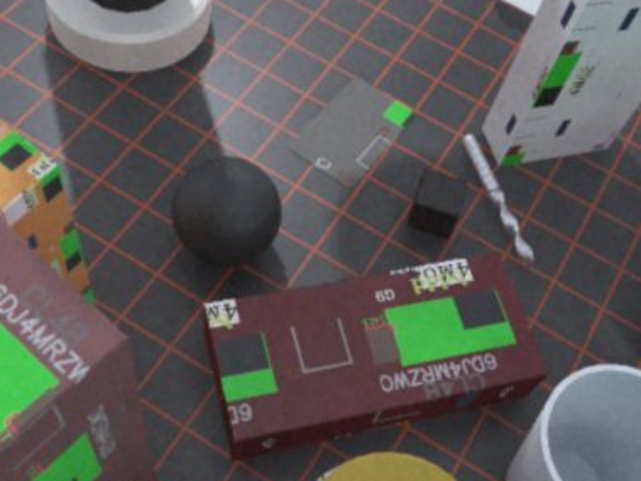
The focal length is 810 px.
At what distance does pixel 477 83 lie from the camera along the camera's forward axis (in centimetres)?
62.3

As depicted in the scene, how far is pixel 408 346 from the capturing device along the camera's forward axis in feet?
1.50

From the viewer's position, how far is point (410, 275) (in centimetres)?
48.3

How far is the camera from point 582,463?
0.47 metres

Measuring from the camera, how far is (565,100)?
53.4 centimetres

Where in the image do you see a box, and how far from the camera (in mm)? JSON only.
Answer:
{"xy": [5, 388], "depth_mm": 263}

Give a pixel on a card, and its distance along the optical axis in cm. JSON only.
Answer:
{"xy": [352, 132], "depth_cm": 58.2}

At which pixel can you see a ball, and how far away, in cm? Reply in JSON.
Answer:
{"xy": [225, 210], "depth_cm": 46.3}

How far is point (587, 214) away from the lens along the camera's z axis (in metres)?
0.57
